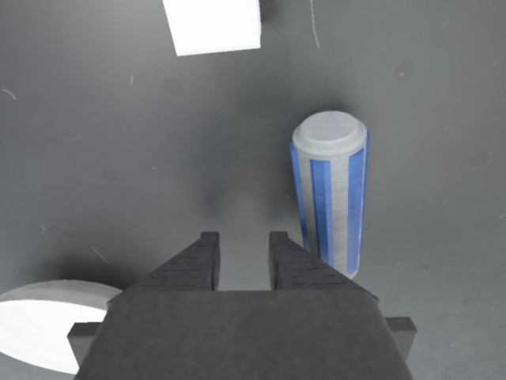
In the plane perpendicular to the gripper's axis, the tool must move to align with the screwdriver near (x=331, y=187) by 1 inch right and 2 inches up.
Lining up the fingers on the bowl near (x=49, y=322) means moving them 5 inches left and 4 inches down.
To face the point at (x=9, y=362) head-on, the hand should translate 9 inches left and 8 inches down.
Before approaching the point at (x=0, y=260), the arm must first move 6 inches left and 1 inch down.
To be in line with the point at (x=372, y=276), the fingertips should slide 3 inches right.
The forward offset of the point at (x=0, y=260) from the gripper's fingertips along the gripper's axis is 1 inch.
Along the gripper's pointing direction, the point at (x=9, y=362) lies ahead of the fingertips by 3 inches.
